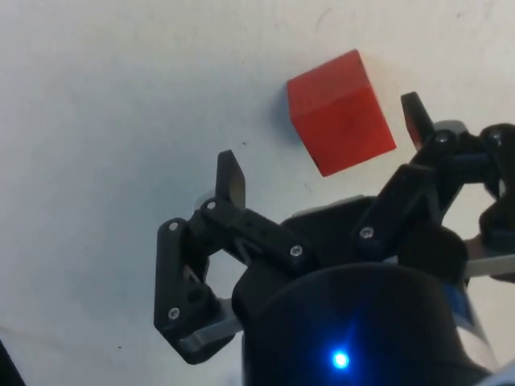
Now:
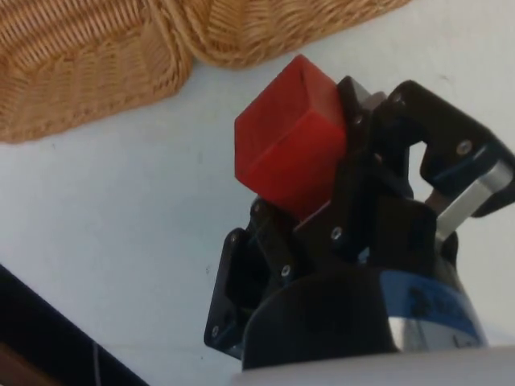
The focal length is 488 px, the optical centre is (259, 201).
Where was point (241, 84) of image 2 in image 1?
out of view
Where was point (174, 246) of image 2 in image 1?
[188, 160]
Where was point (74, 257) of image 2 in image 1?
[13, 126]
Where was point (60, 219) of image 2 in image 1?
[28, 46]
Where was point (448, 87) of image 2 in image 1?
out of view
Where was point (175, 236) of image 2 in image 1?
[200, 143]
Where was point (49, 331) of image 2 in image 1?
out of view
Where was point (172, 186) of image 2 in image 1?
[248, 55]
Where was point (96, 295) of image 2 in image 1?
[15, 206]
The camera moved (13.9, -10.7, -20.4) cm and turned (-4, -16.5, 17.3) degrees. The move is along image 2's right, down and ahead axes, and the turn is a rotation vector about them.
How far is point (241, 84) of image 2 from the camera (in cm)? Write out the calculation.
In image 1: out of view, so can't triangulate
Estimated depth ≈ 42.1 cm
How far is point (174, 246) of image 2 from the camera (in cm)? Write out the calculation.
In image 1: (188, 160)
Lens distortion: small
With the camera's turn undone = (188, 160) rotated by (4, 16.5, -17.3) degrees = (313, 128)
Parallax in x = 313 - 174 = 139 px
Pixels from centre = 313 - 259 = 54 px
Depth = (focal length * move right - pixels from centre * move ahead) / parallax = (488 * 13.9 - 54 * (-20.4)) / 139 = (6783.2 - (-1101.6)) / 139 = 7884.8 / 139 = 56.7 cm
